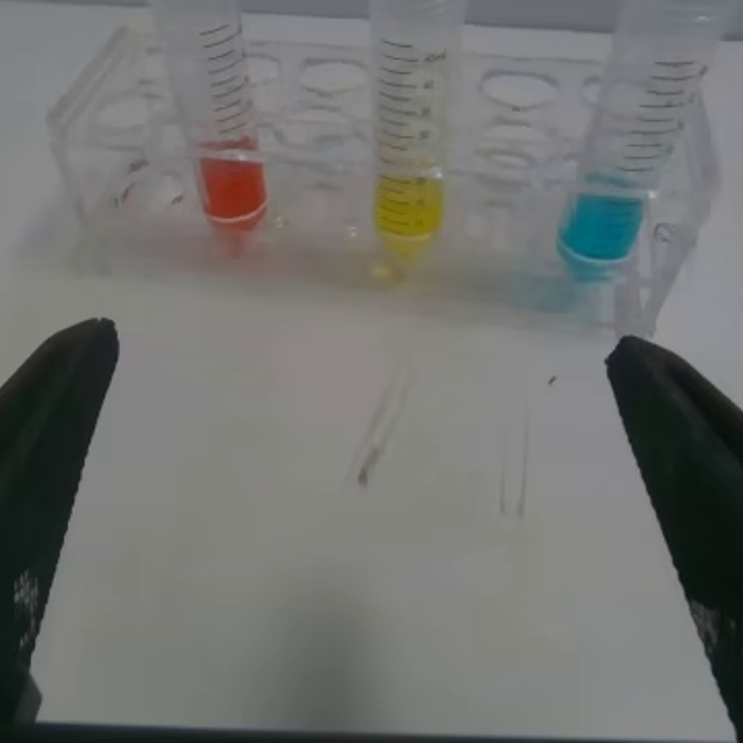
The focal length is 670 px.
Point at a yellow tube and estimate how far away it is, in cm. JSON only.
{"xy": [409, 135], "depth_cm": 23.0}
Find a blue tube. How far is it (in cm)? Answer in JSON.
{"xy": [624, 155], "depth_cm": 21.8}
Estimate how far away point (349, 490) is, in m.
0.23
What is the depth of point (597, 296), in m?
0.28
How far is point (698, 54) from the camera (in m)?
0.19
